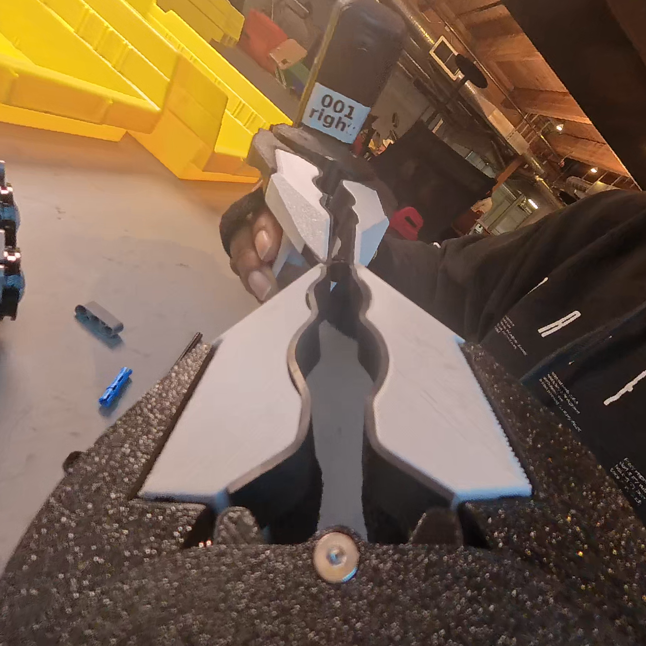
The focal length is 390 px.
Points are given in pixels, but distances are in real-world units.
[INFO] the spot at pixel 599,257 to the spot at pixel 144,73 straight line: 43.2 cm.
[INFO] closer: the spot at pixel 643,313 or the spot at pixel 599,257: The spot at pixel 643,313.
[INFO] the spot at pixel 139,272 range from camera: 27.1 cm.
